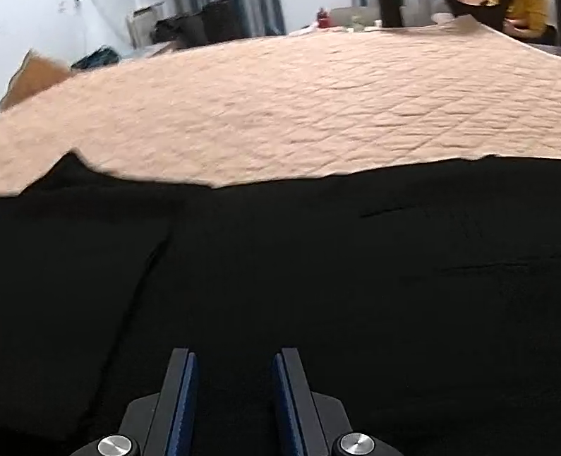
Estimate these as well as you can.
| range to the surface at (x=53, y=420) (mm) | 114 |
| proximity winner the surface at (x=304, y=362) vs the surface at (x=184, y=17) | surface at (x=304, y=362) |
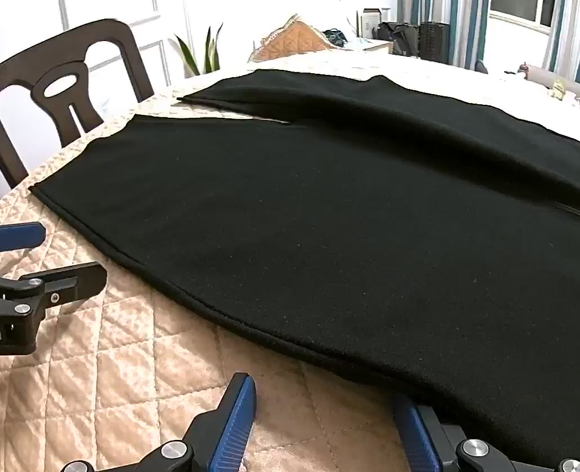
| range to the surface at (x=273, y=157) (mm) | 248 |
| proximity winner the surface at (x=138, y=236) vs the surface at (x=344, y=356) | surface at (x=344, y=356) |
